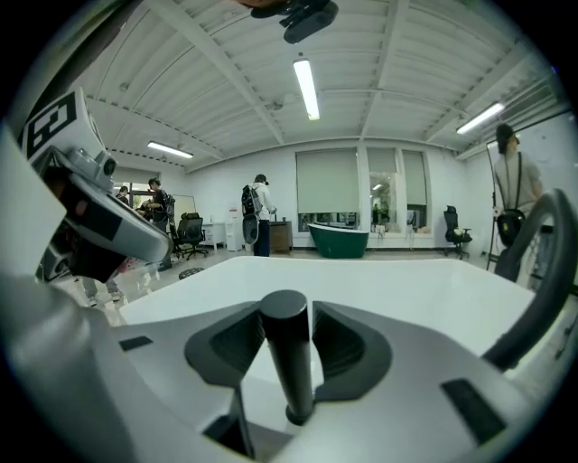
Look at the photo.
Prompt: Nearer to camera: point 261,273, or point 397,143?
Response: Point 261,273.

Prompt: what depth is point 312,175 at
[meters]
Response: Approx. 3.25 m.

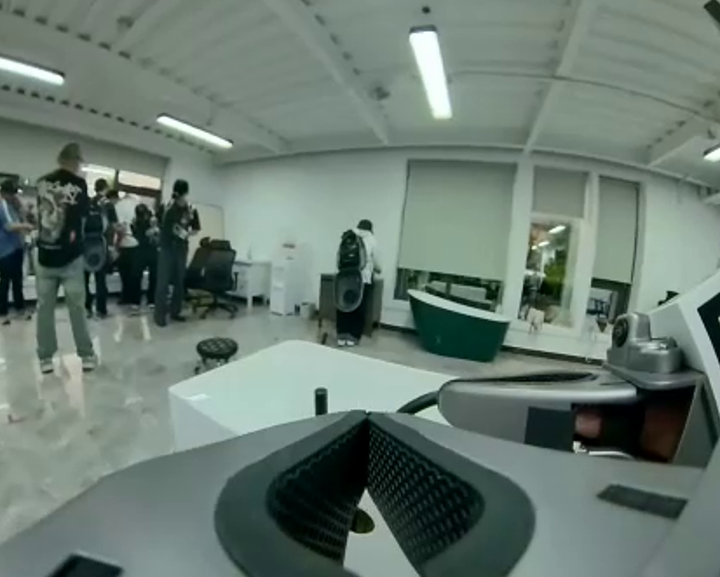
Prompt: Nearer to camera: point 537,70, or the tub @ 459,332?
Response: Point 537,70.

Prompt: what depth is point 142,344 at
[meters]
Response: Approx. 2.16 m.

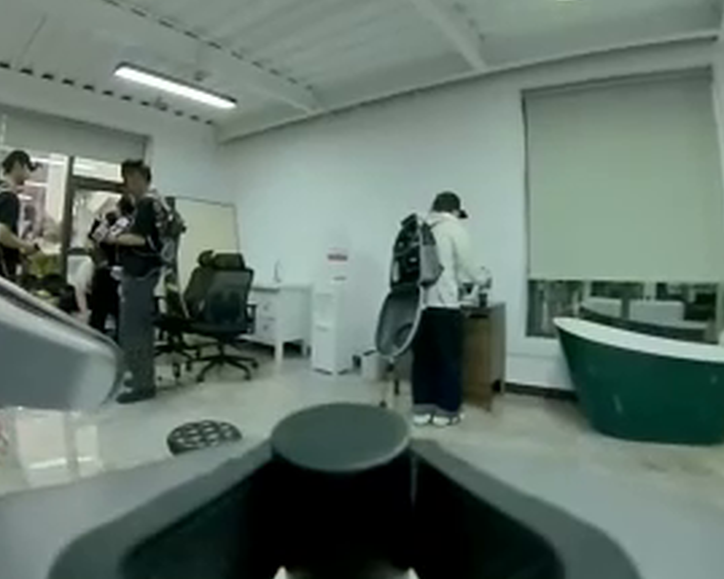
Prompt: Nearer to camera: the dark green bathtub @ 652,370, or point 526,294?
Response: The dark green bathtub @ 652,370.

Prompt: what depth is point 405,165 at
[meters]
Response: Approx. 3.76 m.

